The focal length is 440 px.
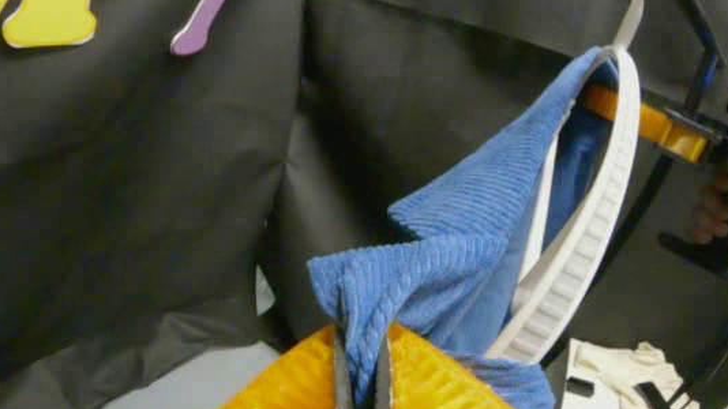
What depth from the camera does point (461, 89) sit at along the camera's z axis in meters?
0.841

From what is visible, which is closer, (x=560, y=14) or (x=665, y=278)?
(x=560, y=14)

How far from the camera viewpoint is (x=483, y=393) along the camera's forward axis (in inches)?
4.16

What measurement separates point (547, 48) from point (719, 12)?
0.387m

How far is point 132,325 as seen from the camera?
0.995m

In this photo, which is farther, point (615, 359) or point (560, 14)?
point (615, 359)

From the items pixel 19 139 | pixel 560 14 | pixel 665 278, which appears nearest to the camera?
pixel 19 139

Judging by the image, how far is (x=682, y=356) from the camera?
0.883 m

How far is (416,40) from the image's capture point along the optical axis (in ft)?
2.718

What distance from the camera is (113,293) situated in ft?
2.742

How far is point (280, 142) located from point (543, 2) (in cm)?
66.1

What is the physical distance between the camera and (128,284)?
2.832 feet

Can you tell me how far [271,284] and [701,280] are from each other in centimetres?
115.5

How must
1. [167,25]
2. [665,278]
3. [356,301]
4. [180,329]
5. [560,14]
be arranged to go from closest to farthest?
1. [356,301]
2. [167,25]
3. [560,14]
4. [665,278]
5. [180,329]

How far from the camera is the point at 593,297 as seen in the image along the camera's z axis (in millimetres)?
933

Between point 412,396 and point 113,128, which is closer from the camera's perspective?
point 412,396

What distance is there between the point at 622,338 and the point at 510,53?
0.858m

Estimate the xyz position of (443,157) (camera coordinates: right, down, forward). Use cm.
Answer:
(17.2, -11.2, 91.9)

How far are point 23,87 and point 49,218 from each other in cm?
25.5

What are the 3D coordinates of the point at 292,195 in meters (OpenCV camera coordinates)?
(-0.175, -0.022, 1.056)

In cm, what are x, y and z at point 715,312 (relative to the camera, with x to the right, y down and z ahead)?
(87.2, 35.7, 80.3)

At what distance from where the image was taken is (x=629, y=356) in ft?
3.054

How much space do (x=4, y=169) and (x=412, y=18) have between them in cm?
79.3
